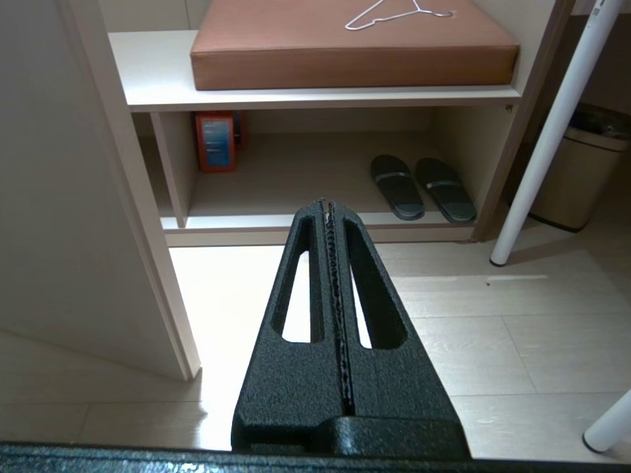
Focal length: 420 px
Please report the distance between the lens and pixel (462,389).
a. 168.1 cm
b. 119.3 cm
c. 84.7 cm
c
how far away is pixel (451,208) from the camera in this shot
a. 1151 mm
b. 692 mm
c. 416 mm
a
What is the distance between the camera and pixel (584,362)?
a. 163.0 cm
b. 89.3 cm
b
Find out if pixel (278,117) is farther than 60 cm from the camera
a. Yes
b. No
a
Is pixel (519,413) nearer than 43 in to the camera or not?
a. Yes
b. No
a
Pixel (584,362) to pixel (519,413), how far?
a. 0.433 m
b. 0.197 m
b
